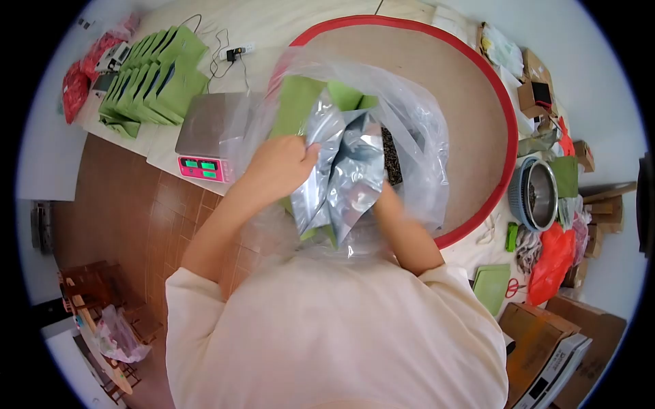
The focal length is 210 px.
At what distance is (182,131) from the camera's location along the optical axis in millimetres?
539

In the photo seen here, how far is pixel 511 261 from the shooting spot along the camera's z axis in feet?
2.141

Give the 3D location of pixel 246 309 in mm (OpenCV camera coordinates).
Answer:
(-102, 120, 206)

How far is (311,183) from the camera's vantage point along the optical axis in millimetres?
292

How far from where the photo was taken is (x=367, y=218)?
39.0cm

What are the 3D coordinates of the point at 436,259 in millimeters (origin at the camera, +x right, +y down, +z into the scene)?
(166, 88, 306)

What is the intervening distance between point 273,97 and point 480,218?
683mm

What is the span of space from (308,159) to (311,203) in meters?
0.066

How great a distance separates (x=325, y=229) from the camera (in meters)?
0.288

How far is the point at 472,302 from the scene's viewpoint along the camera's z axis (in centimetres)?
20.4

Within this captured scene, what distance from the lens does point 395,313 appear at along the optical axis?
0.200 meters

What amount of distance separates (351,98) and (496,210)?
0.776m

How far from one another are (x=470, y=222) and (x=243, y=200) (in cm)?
65.8

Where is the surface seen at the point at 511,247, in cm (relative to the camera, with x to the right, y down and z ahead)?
(75.2, 17.6, 64.3)

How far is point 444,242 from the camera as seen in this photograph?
0.589m

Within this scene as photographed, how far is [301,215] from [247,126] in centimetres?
22.2

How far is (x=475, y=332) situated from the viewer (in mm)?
157
